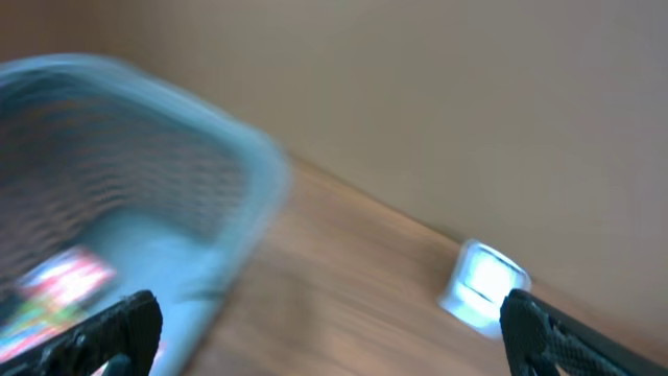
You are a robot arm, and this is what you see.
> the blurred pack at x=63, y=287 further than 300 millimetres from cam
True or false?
true
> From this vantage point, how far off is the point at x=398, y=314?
59.8 centimetres
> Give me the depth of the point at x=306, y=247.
63.6 centimetres
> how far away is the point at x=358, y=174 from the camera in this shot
70.3 centimetres
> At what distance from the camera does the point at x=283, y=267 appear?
59.9 centimetres
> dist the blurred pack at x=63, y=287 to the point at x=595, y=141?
75.0 centimetres
